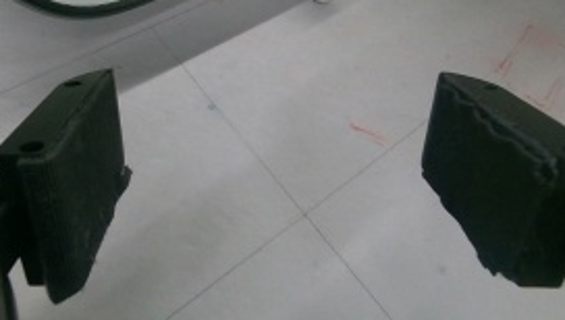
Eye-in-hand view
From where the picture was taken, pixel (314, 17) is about 19.1 centimeters away.
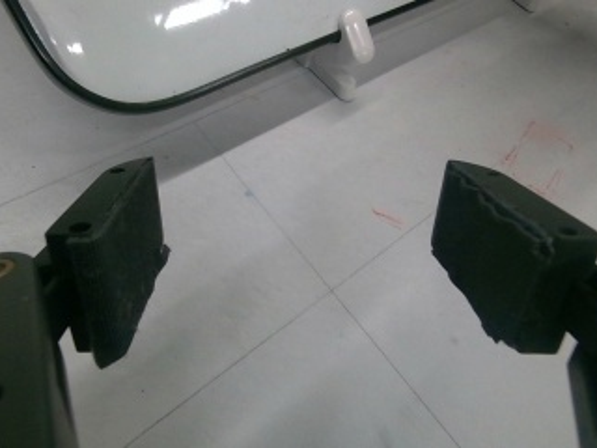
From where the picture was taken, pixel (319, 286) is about 14.9 centimeters away.
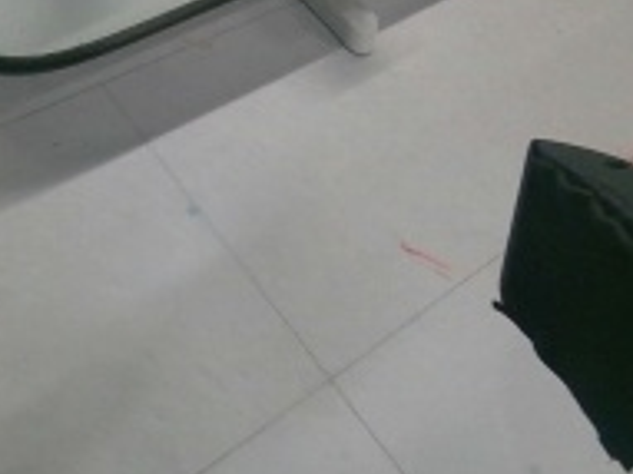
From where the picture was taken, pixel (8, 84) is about 17.0 centimeters away.
